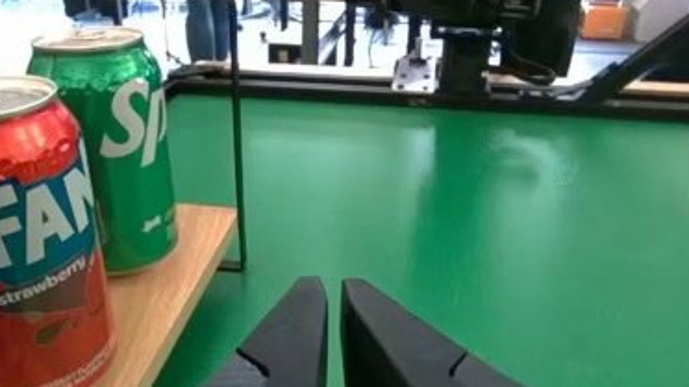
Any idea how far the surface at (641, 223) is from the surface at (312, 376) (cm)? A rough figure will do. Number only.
52
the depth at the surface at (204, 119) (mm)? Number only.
725
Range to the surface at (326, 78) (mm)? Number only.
838
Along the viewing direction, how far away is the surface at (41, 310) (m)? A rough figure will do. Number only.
0.21
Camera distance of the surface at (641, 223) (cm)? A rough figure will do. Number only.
52
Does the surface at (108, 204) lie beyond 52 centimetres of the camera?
No
